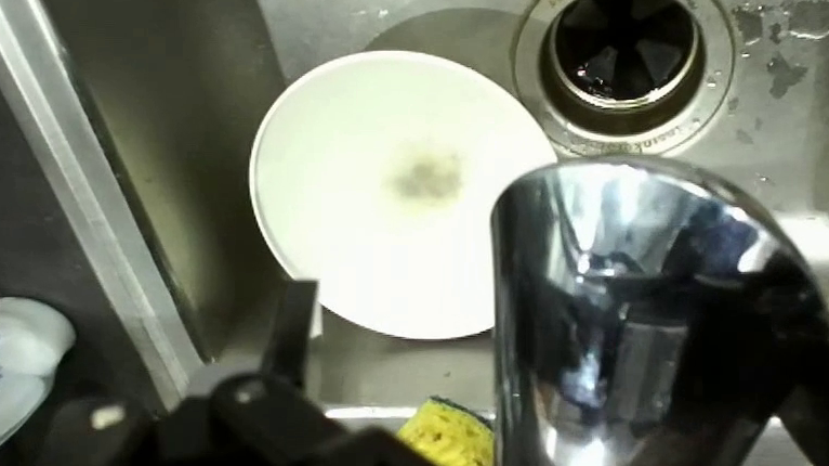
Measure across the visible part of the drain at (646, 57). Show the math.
Actual size ≈ 11.4 cm
Endpoints: (515, 57), (732, 57)
Size in the image = 732 - 515 = 217 px
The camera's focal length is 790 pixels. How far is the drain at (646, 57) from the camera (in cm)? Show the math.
Distance = focal length · actual size / size in the image = 790 · 11.4 / 217 = 41.5 cm
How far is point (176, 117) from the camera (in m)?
0.43
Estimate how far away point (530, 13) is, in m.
0.43
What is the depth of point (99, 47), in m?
0.38
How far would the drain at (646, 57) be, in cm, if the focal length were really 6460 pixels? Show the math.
Distance = focal length · actual size / size in the image = 6460 · 11.4 / 217 = 339.4 cm
